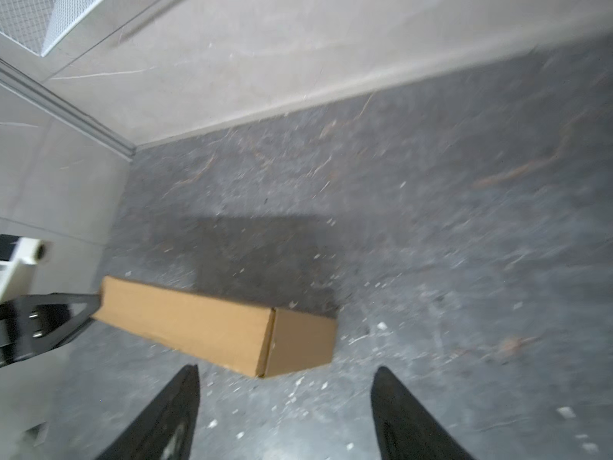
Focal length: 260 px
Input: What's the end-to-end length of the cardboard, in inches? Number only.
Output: 11.7
